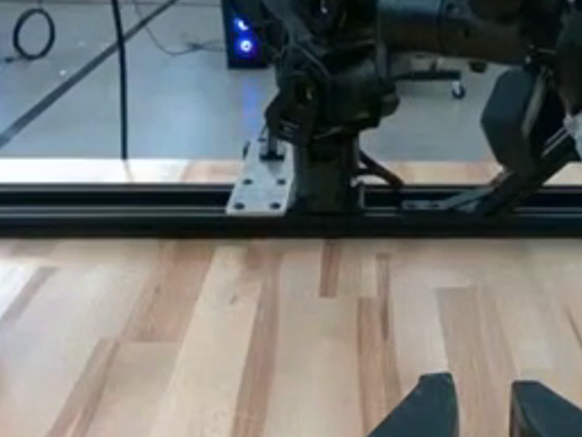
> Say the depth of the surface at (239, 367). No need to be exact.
48 centimetres
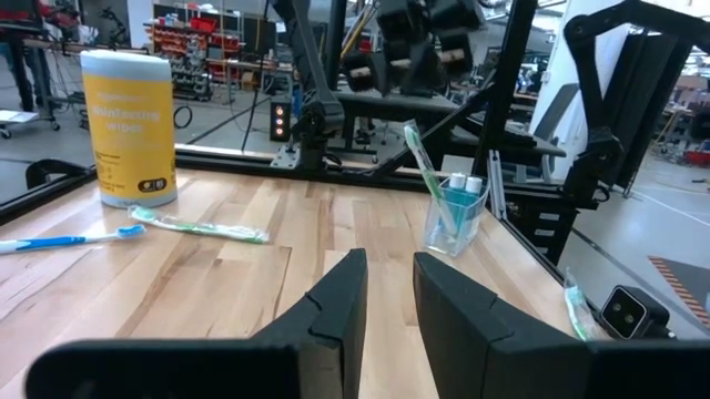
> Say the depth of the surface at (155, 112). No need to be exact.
44 centimetres
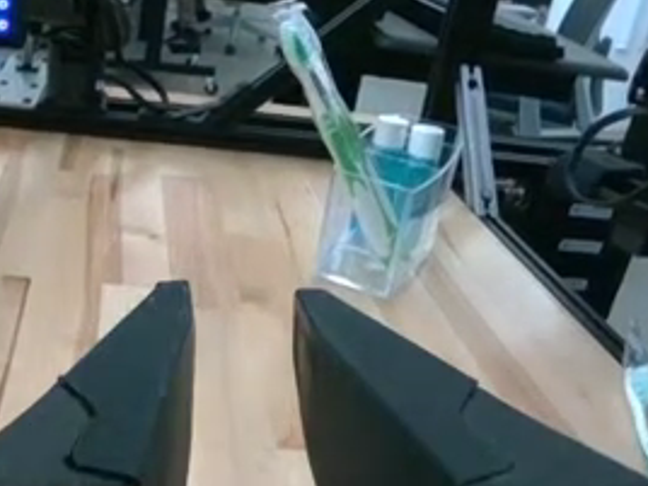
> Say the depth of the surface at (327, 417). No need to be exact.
9 centimetres
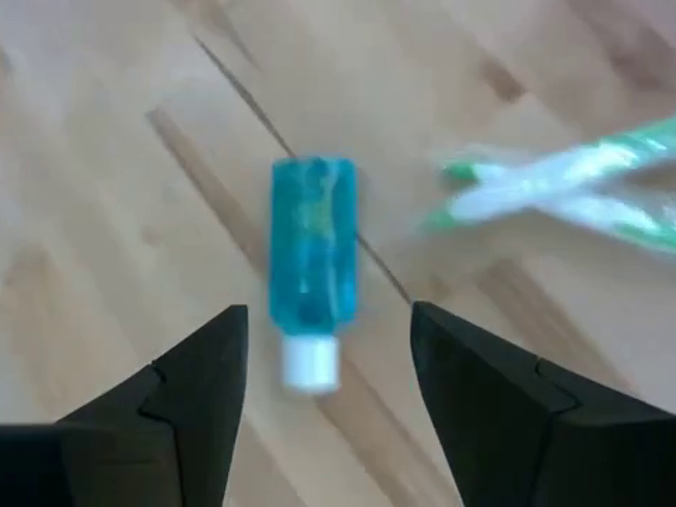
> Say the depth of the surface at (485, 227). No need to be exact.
19 centimetres
